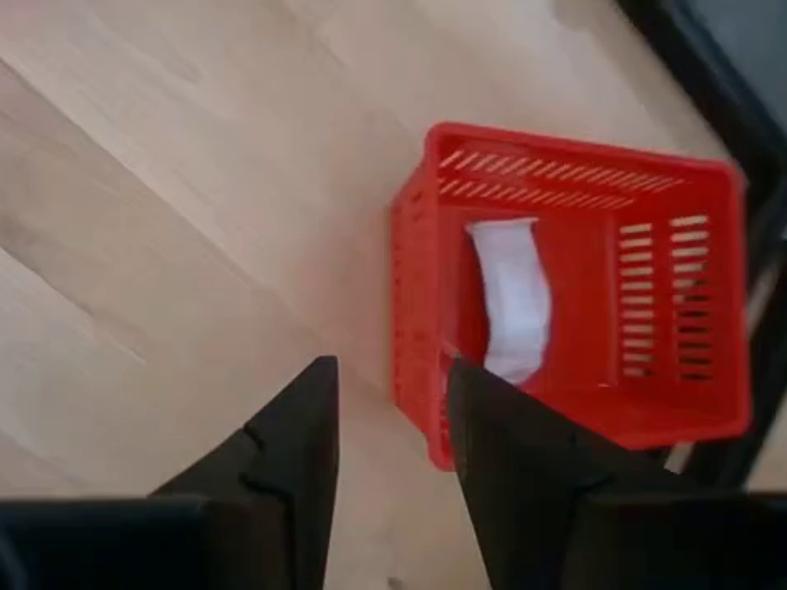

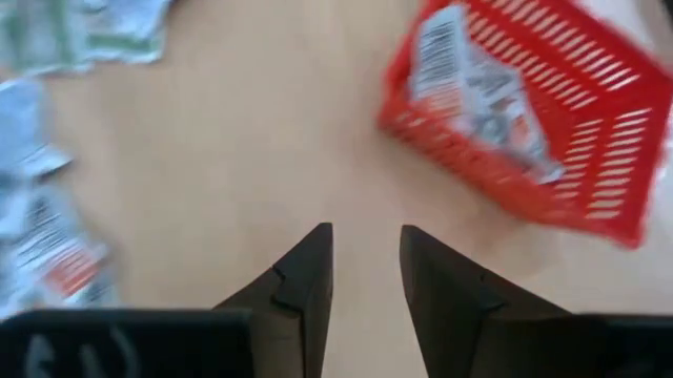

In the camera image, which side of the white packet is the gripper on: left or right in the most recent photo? right
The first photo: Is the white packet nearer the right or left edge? right
